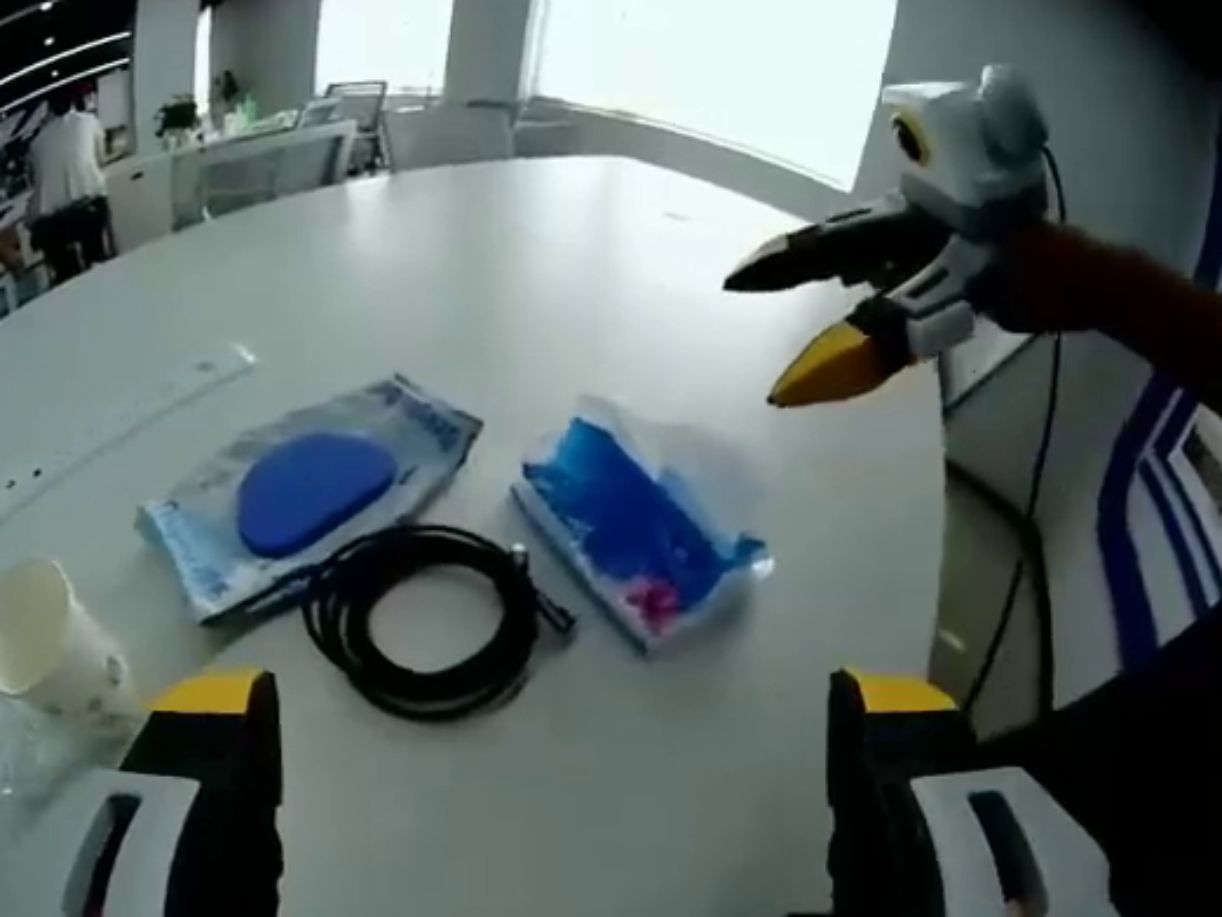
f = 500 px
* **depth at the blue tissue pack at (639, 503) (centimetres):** 28.1
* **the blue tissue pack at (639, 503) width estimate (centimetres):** 14.6
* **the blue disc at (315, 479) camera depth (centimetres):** 27.4
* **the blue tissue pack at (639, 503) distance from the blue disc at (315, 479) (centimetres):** 19.6
